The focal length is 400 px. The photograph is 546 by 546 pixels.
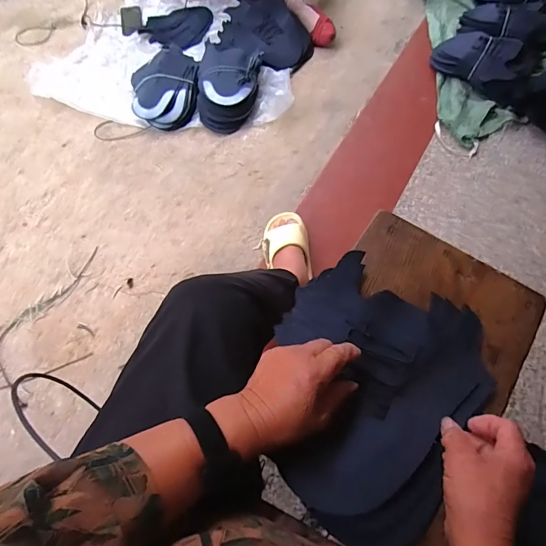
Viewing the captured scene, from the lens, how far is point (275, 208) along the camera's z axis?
104.4 centimetres

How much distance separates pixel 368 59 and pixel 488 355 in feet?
3.813

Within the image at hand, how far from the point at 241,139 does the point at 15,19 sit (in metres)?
1.011

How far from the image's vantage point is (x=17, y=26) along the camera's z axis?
1419 millimetres

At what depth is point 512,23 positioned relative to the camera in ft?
3.963

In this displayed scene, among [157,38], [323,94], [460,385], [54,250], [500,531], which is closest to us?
[500,531]

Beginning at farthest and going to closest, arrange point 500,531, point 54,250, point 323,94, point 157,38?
point 157,38, point 323,94, point 54,250, point 500,531

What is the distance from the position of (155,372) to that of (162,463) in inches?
5.39

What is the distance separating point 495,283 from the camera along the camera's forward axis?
0.495 m

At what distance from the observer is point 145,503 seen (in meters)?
0.287

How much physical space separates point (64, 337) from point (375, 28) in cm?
135.9

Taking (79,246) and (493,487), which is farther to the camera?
(79,246)

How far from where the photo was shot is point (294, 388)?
0.355 meters

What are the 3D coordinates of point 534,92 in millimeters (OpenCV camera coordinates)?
(733, -505, 1124)

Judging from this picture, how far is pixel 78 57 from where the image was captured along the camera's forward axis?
4.391 feet

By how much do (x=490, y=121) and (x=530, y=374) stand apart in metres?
0.726

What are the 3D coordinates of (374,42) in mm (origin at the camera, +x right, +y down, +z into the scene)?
(338, -770, 1339)

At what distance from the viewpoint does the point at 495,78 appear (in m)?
1.162

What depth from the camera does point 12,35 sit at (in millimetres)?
1404

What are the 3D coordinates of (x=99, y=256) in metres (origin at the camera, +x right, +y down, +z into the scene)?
(-0.439, -0.041, 1.016)

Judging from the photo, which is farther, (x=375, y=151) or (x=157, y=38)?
(x=157, y=38)

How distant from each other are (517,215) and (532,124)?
329 millimetres
